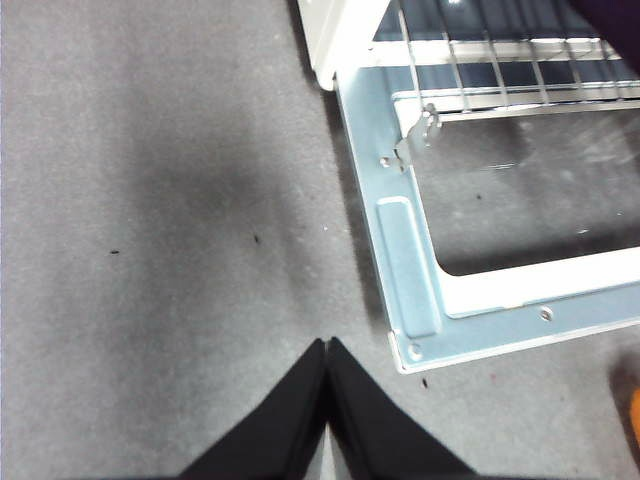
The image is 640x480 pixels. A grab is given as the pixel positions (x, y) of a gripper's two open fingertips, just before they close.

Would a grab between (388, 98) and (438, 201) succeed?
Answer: Yes

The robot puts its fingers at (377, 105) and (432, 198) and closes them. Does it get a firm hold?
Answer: Yes

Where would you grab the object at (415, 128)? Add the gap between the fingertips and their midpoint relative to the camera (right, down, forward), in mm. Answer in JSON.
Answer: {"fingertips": [[368, 154], [447, 142]], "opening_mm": 46, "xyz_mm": [43, -48, 238]}

